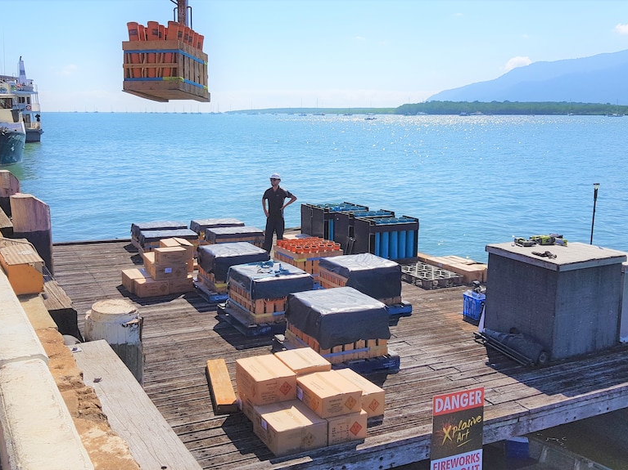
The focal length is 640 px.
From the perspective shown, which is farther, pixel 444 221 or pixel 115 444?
pixel 444 221

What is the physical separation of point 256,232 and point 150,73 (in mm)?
5282

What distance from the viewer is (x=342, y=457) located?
23.4ft

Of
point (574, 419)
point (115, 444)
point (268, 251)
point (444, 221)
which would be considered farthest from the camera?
point (444, 221)

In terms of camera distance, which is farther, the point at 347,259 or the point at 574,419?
the point at 347,259

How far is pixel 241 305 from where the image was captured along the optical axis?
37.4 ft

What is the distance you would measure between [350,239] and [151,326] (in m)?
6.41

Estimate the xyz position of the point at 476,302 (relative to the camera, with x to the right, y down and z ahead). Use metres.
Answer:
(3.02, 1.25, 11.92)

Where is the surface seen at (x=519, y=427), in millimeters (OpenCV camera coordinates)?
(2683, 2522, 8348)

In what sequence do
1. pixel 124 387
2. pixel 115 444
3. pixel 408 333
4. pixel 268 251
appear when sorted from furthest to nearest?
pixel 268 251
pixel 408 333
pixel 124 387
pixel 115 444

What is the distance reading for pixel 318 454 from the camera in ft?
23.4

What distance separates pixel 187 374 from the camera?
366 inches

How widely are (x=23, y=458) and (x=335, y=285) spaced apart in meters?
9.31

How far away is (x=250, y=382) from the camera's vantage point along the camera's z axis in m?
7.61

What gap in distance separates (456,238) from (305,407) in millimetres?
34492

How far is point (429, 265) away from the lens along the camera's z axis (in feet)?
52.4

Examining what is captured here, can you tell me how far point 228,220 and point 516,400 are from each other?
1022 centimetres

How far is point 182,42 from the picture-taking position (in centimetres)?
1173

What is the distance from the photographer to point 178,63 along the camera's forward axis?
38.1 ft

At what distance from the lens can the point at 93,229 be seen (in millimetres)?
44233

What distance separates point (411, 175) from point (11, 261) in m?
72.0

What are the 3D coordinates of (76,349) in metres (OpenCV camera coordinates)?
(-2.21, 1.07, 5.98)
